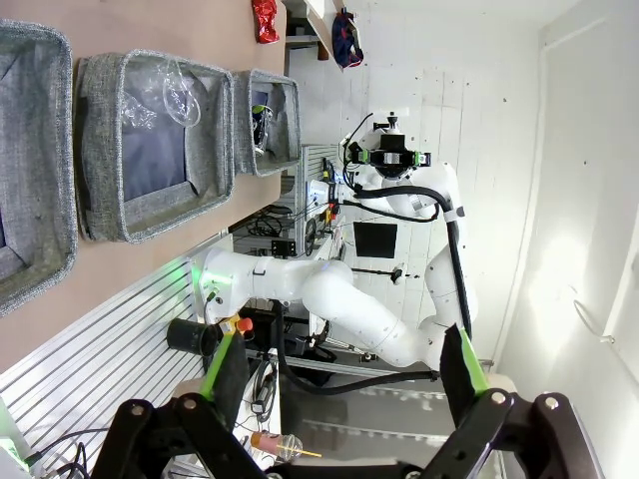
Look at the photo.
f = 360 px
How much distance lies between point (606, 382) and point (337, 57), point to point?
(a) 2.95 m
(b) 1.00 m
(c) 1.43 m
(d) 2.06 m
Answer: a
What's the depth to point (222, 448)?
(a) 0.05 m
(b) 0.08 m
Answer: b
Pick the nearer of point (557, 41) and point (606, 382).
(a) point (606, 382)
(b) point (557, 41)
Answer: a
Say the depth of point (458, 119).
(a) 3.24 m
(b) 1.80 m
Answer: a
